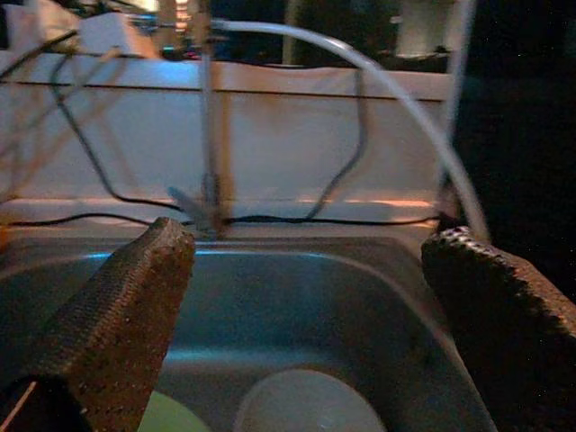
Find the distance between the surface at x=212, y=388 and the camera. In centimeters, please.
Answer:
45.6 centimeters
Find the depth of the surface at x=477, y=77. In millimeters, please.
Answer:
387 millimeters
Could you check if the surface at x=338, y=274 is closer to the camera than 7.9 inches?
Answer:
No
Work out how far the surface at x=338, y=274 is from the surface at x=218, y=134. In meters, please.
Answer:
0.250 meters
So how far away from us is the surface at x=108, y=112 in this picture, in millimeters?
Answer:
480 millimeters
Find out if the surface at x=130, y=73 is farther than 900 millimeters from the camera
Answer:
No
